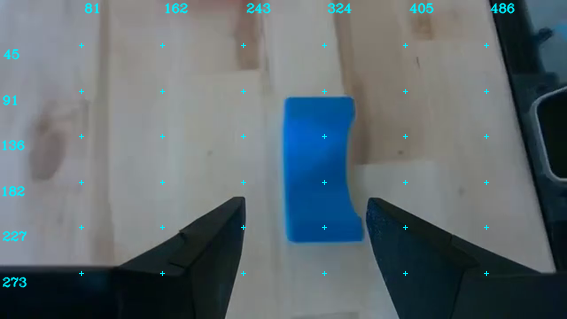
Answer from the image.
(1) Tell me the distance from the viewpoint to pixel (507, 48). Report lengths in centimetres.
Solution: 15.8 centimetres
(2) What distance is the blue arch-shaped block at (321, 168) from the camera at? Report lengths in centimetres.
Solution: 13.0 centimetres
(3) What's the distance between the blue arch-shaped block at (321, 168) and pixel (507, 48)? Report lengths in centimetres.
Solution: 12.9 centimetres
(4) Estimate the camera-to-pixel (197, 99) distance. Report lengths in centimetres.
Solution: 15.0 centimetres
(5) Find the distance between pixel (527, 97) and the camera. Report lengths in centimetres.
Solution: 15.0 centimetres
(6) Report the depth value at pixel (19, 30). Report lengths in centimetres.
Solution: 15.5 centimetres
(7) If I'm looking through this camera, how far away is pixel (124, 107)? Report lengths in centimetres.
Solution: 14.9 centimetres
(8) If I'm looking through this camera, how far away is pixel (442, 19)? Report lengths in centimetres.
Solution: 16.3 centimetres
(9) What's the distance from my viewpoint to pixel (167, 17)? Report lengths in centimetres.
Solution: 15.9 centimetres
